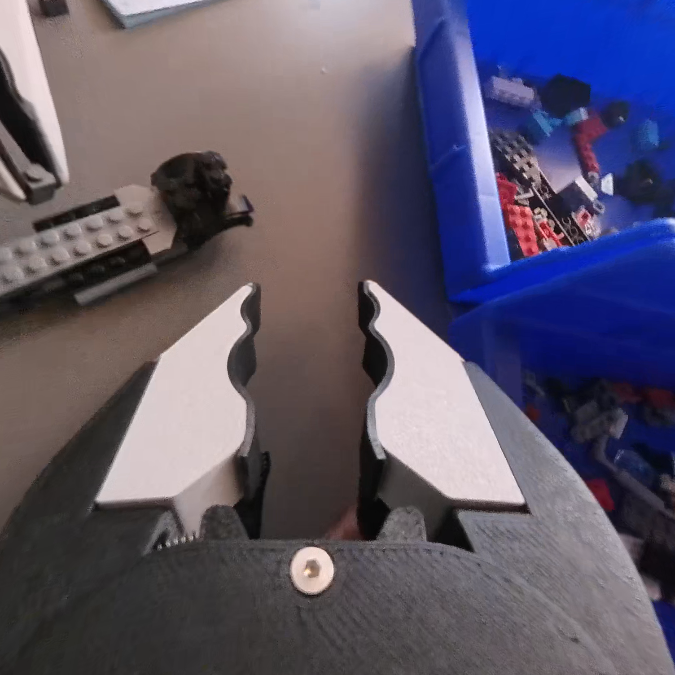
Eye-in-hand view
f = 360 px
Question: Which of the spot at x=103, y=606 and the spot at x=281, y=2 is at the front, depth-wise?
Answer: spot at x=103, y=606

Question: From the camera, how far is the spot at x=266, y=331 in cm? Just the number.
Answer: 16.7

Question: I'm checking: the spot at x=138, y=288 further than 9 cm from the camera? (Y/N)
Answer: Y

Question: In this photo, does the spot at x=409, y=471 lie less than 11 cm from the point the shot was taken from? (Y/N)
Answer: Y

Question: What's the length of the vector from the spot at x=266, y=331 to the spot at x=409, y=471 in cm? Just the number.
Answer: 11.1

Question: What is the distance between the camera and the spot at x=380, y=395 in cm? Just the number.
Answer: 8.8

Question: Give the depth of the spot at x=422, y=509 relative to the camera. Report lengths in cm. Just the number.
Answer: 6.9

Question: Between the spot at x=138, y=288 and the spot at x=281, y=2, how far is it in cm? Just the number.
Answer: 20.3

